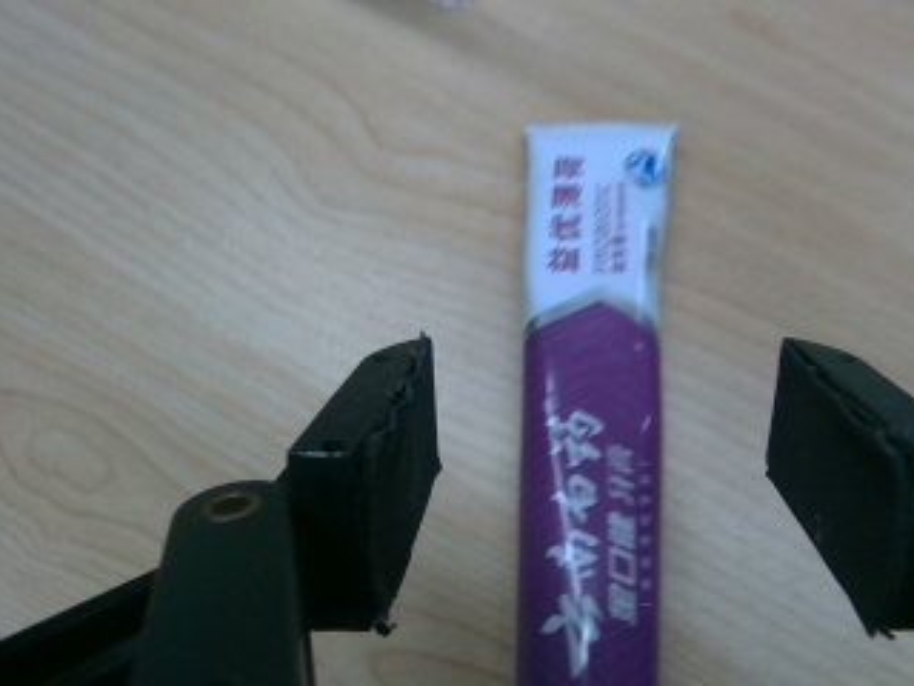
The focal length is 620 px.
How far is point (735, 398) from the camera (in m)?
0.17
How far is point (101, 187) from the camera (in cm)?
18.9
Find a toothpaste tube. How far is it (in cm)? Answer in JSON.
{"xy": [598, 164], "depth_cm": 17.6}
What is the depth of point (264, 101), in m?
0.20
